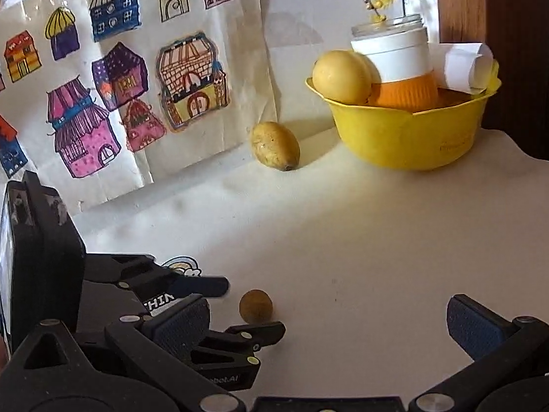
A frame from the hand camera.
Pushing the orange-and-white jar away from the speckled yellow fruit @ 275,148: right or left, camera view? Right
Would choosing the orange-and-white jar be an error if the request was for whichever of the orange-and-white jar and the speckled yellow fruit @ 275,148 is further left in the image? Yes
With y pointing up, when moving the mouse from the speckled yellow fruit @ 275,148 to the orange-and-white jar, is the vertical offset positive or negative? Positive
